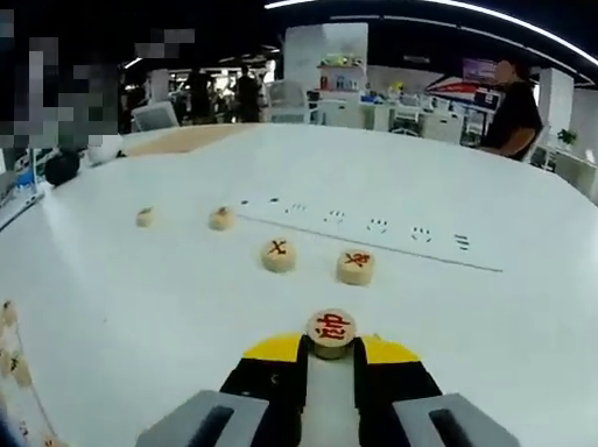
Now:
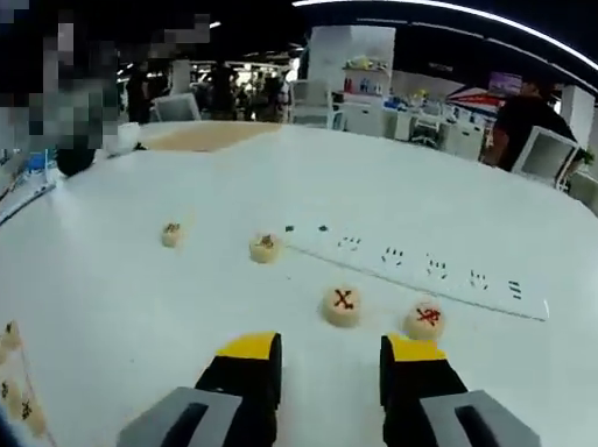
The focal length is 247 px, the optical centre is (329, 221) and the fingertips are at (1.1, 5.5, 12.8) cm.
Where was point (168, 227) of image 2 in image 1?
[141, 211]
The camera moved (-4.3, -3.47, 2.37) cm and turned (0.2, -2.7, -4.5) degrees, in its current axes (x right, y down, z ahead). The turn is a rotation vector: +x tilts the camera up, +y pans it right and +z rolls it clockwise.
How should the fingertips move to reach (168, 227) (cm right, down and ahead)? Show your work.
Match in image 1: (141, 211)
Lens distortion: too large to triangulate
Depth by eye ≈ 21.5 cm
Right of the camera ≈ -16.5 cm
Down from the camera ≈ 0.6 cm
From the fingertips = (right, down, depth) − fingertips = (-16.5, 0.6, 21.5) − (1.1, 5.5, 12.8) = (-17.6, -4.9, 8.7) cm
Between the fingers? no
